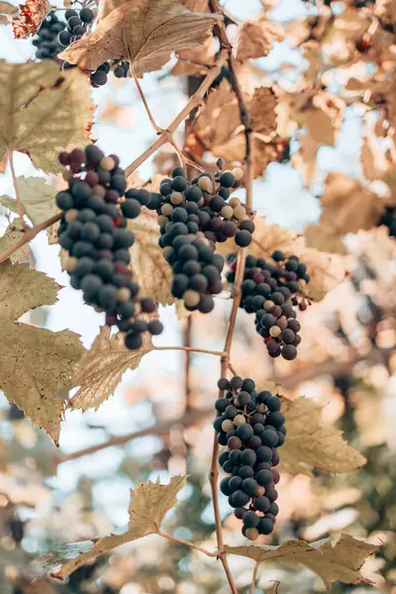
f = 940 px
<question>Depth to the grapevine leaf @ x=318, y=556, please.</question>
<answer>That's 31.0 inches.</answer>
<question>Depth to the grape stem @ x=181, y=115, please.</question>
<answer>That's 28.8 inches.</answer>
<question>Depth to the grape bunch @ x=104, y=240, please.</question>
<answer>That's 23.8 inches.</answer>
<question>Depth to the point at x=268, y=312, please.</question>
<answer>That's 33.2 inches.</answer>
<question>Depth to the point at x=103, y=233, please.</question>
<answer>That's 24.0 inches.</answer>
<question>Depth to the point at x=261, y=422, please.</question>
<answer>That's 30.6 inches.</answer>
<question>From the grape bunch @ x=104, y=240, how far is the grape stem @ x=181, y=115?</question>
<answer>Roughly 6.8 inches.</answer>
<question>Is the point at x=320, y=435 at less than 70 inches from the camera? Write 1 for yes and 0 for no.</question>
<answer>1</answer>
